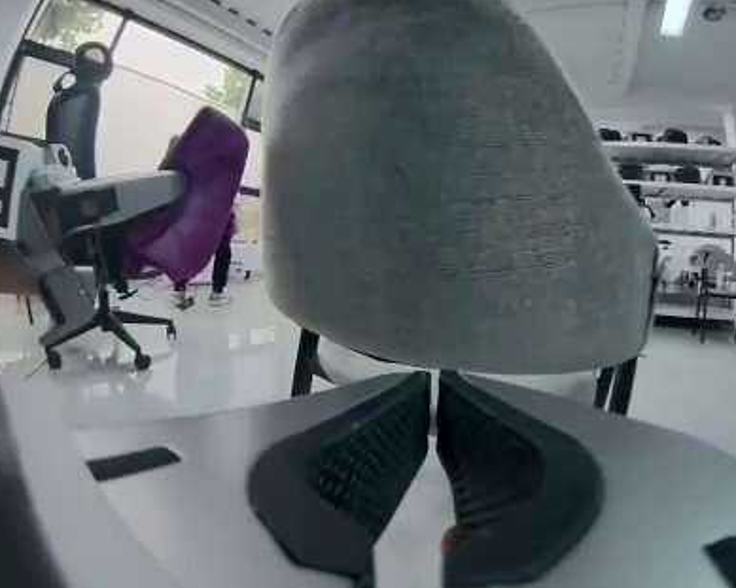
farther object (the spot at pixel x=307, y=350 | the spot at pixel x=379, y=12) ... The spot at pixel x=307, y=350.
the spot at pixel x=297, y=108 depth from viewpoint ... 176 millimeters.
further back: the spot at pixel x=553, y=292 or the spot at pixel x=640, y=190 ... The spot at pixel x=640, y=190.
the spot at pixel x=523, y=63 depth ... 104 millimeters.
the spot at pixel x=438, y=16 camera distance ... 107 millimeters.
